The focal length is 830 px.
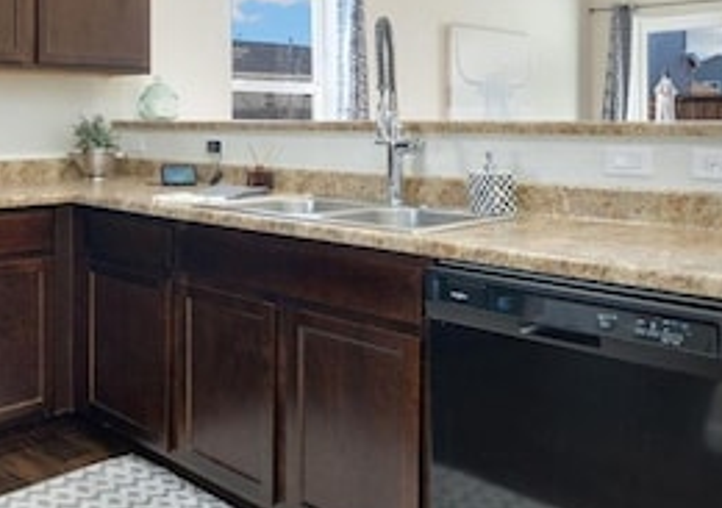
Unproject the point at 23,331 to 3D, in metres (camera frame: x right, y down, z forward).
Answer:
(-1.20, 0.28, 2.85)

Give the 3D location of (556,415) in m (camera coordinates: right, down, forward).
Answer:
(0.36, 0.30, 1.79)

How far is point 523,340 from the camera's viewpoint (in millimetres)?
1814

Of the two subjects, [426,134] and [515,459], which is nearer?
[515,459]

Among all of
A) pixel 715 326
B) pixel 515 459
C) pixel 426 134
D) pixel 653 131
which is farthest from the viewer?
pixel 426 134

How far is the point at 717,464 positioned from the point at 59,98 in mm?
2904

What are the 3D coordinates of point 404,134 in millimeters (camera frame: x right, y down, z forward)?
(119, -375, 2613)

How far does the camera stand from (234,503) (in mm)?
2621

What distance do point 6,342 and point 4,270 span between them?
0.84 feet

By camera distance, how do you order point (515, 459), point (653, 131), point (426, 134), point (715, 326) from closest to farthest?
1. point (715, 326)
2. point (515, 459)
3. point (653, 131)
4. point (426, 134)

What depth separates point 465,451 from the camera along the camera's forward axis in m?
1.93

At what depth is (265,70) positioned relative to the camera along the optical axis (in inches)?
186

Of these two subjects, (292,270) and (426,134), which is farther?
(426,134)

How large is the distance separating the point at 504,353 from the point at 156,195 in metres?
1.48

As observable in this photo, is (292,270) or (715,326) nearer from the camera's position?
(715,326)

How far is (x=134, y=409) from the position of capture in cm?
283

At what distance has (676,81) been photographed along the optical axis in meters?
7.68

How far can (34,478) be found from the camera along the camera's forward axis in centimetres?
270

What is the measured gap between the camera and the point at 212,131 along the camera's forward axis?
10.8 feet

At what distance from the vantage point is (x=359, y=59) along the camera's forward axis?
5.03 meters

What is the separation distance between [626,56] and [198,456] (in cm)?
619

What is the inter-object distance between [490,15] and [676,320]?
210 inches

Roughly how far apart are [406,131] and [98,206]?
108 cm
